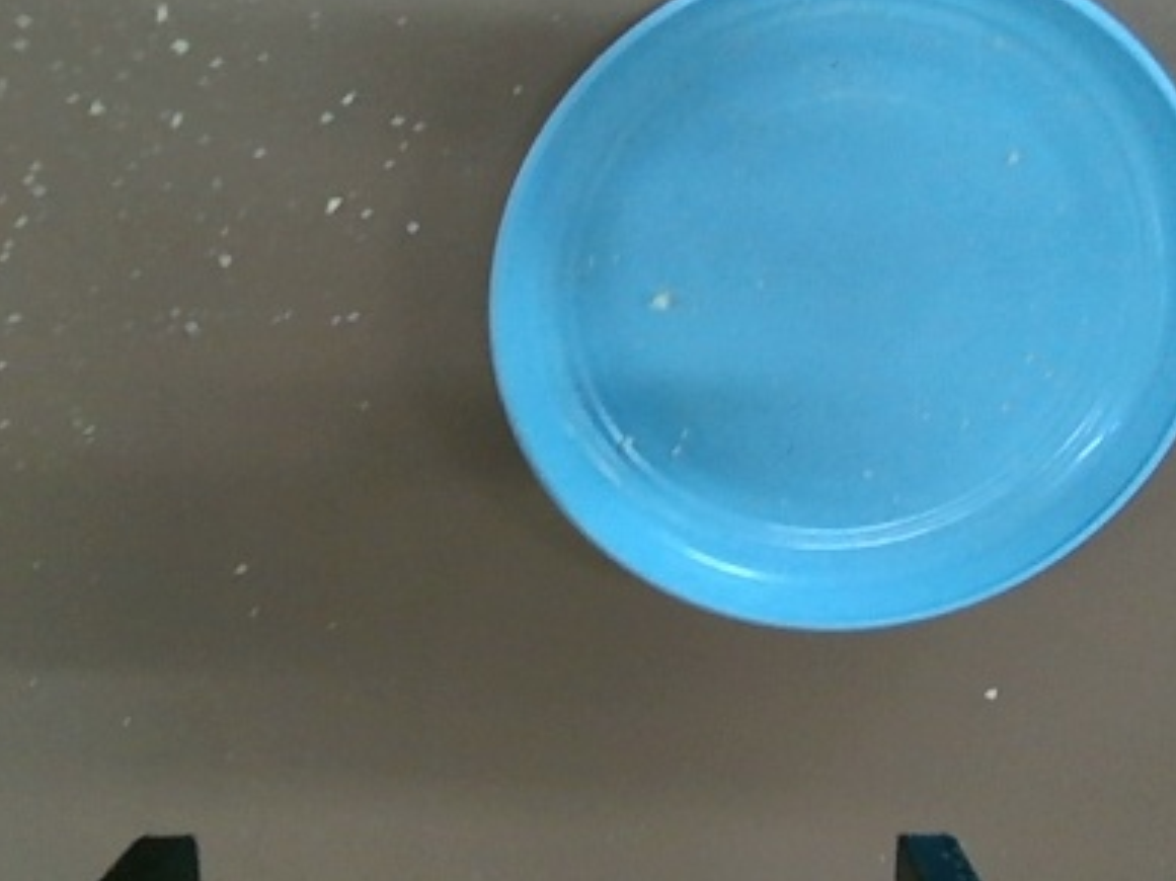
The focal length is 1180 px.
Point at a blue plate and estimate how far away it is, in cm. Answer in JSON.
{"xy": [861, 281], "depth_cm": 33.4}
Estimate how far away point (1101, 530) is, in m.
0.377
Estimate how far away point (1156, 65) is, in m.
0.285
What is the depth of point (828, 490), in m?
0.362
